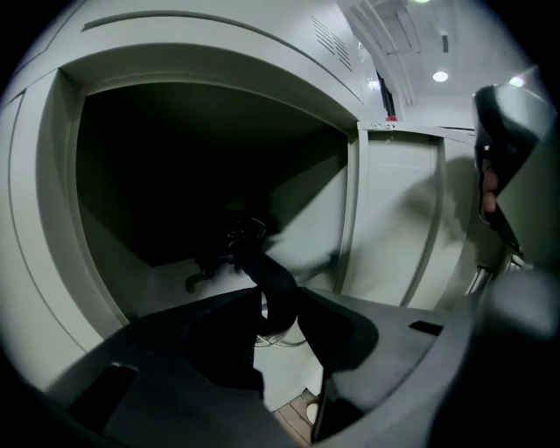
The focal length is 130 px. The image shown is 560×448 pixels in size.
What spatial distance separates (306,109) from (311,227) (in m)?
0.215

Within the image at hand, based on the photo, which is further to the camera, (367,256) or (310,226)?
(310,226)

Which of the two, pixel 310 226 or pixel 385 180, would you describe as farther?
pixel 310 226

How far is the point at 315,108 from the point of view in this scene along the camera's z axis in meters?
0.092

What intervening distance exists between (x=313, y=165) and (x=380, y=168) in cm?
13.1

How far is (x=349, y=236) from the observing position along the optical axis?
0.160 m

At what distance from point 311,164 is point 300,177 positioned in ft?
0.115

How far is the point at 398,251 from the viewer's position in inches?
5.12

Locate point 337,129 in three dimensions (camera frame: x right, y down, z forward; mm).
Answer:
(66, -109, 126)

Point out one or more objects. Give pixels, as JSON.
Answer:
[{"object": "shadowed open locker", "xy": [174, 174]}]

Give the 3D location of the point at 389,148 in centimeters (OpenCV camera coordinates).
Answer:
(13.1, -9.1, 11.9)

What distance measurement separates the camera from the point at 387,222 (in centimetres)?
13.8

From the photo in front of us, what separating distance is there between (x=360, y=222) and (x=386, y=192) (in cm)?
5.0

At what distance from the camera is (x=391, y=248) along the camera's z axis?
136 millimetres

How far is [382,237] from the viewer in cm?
14.3

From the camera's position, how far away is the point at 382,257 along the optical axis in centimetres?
14.4

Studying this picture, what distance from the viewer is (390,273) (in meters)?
0.137
